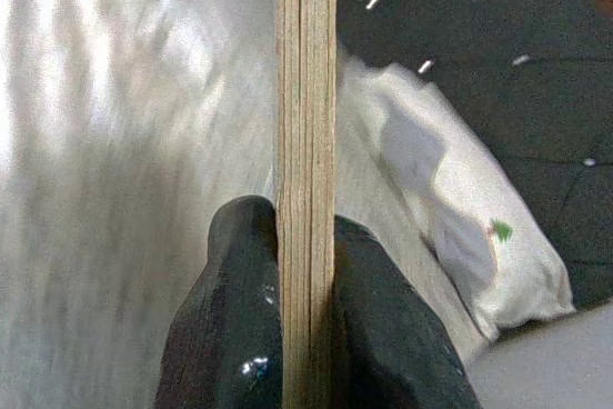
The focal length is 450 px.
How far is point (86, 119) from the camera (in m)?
0.262
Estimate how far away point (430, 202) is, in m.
0.877
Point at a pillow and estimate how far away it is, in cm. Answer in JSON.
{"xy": [488, 242], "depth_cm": 81.8}
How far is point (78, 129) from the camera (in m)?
0.251
